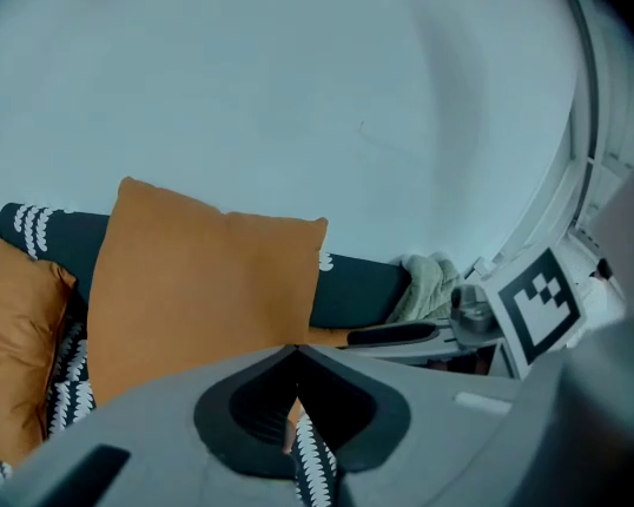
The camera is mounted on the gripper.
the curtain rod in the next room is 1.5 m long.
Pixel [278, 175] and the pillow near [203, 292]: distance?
248 mm
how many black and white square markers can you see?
there's one.
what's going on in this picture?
a gripper's camera is looking at a sofa or bed with orange pillows and dark patterned fabric against a pale wall, with a black and white square marker off to the right.
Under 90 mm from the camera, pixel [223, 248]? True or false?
false
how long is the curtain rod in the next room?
1.5 m
